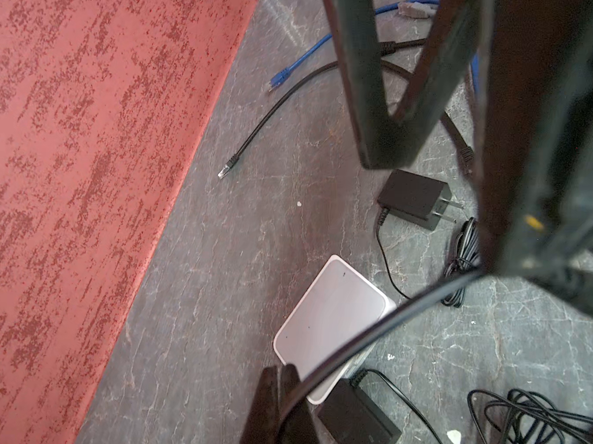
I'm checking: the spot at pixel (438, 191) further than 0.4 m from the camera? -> no
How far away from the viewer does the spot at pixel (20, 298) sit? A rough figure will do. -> 39 cm
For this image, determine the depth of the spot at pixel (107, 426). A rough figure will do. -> 41 cm
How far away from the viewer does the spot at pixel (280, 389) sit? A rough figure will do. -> 8 cm
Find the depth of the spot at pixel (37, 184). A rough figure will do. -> 39 cm
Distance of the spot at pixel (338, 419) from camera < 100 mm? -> no
